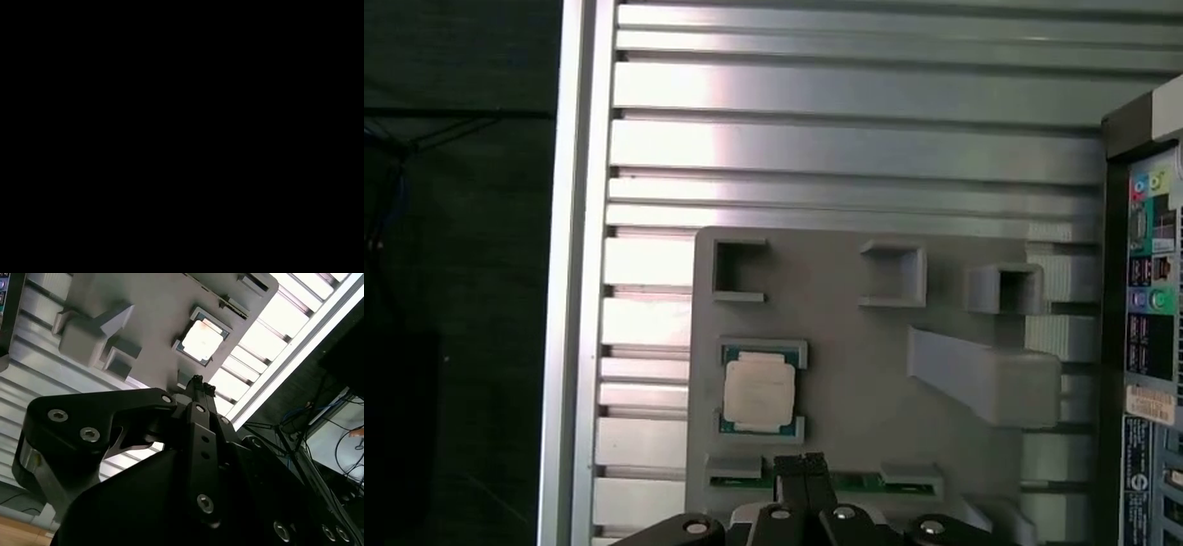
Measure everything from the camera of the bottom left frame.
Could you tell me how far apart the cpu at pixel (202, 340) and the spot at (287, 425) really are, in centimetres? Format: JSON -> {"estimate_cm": 122.9}
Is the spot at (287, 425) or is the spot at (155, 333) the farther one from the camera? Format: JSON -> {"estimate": "spot at (287, 425)"}
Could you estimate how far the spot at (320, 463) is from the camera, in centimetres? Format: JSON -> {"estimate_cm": 141.7}
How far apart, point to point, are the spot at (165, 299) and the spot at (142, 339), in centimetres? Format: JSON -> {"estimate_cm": 6.0}
